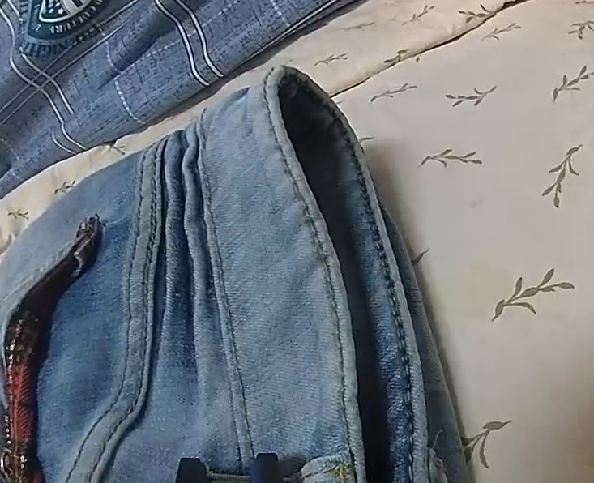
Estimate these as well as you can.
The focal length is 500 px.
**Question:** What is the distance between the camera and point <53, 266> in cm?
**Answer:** Maybe 17.5 centimetres.

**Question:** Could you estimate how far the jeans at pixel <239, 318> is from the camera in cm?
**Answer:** It's roughly 14.1 centimetres from the lens.

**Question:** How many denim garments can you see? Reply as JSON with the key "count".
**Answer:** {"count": 1}

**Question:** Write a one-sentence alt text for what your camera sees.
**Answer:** A faded blue denim garment lies on cream fabric with a leafy sprig print, beside a blue-grey cloth with pale lines.

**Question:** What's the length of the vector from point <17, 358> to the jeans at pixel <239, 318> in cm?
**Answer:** Straight line: 8.3 centimetres.

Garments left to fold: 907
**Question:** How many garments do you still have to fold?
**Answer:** 907 garments

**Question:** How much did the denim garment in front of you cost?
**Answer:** I can't tell its price from the photo.

